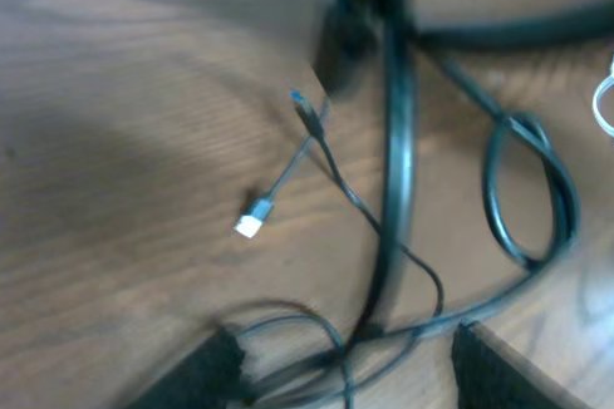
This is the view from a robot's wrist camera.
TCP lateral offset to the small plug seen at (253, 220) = 68 millimeters to the left
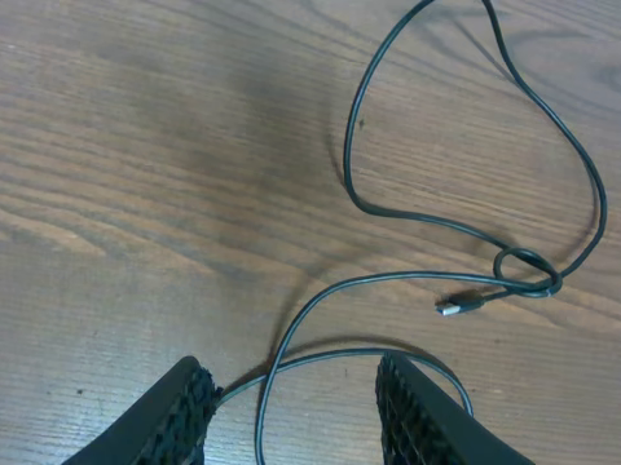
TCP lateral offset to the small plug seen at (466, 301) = 133 millimeters to the right
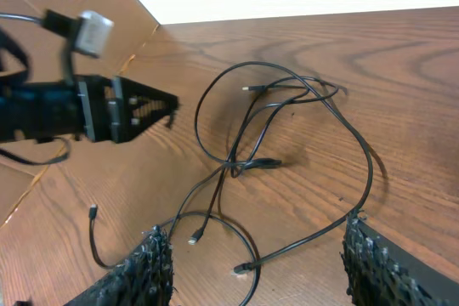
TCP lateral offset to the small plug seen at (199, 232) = 73 millimeters to the left
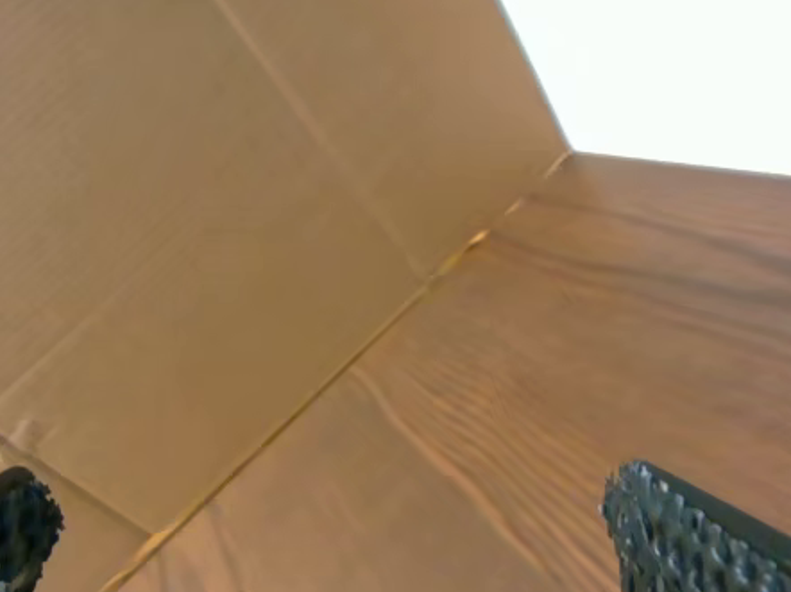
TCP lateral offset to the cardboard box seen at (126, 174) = 160 millimeters to the left
